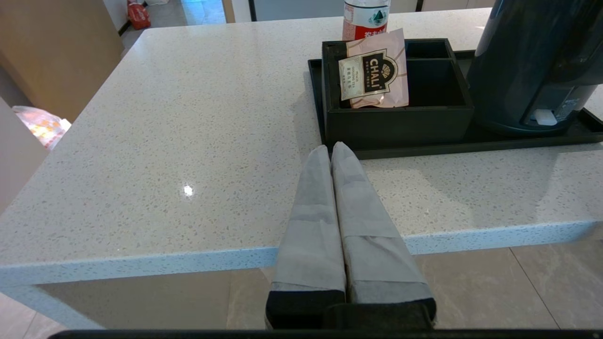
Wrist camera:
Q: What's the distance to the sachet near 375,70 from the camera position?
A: 35.6 cm
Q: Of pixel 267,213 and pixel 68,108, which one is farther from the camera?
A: Pixel 68,108
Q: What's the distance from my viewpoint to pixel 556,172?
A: 35.7 cm
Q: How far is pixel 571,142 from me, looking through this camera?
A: 38.3 cm
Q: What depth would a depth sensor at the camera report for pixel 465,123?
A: 35.6 cm
